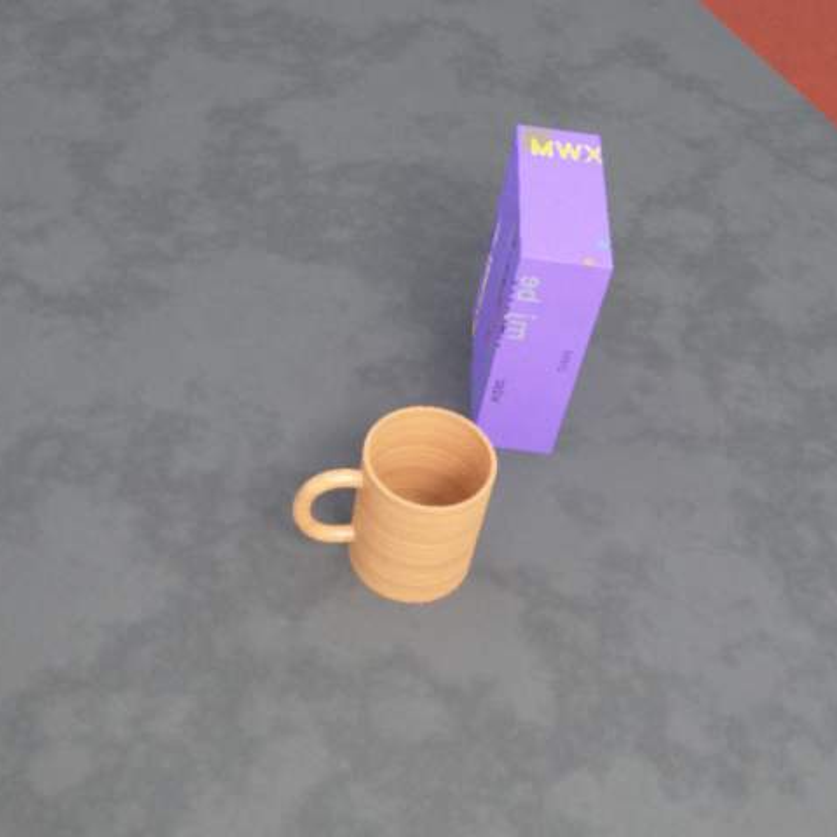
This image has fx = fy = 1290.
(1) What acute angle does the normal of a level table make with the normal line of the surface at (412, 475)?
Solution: roughly 90°
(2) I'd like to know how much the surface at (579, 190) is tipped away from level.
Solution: roughly 0°
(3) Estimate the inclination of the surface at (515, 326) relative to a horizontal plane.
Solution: roughly 90°
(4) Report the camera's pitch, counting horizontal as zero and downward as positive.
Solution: roughly 48°
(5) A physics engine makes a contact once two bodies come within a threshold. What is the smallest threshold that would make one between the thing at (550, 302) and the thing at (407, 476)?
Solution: roughly 0.060 metres
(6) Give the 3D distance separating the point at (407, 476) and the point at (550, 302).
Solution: roughly 0.137 metres
